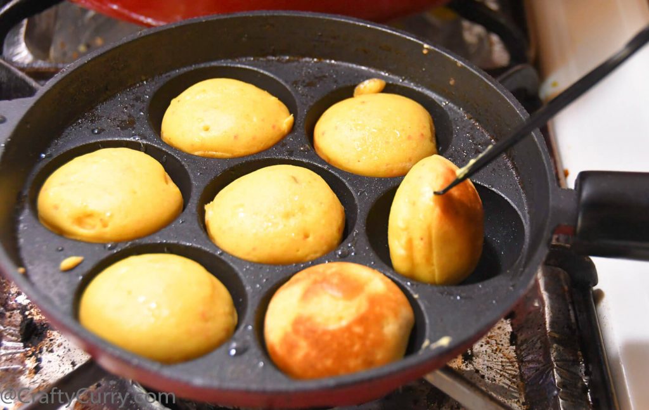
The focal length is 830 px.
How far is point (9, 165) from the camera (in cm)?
29.2
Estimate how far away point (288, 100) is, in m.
0.36
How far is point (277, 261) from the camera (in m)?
0.29
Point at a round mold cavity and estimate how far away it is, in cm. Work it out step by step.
Position in the image: (407, 293)
Edges: (254, 315), (427, 321)
Apparent span = sqrt((427 - 254)^2 + (321 - 315)^2) = 173 px
Actual span ≈ 5.8 cm
Depth = focal length * actual span / apparent span = 830 * 5.8 / 173 = 27.8 cm
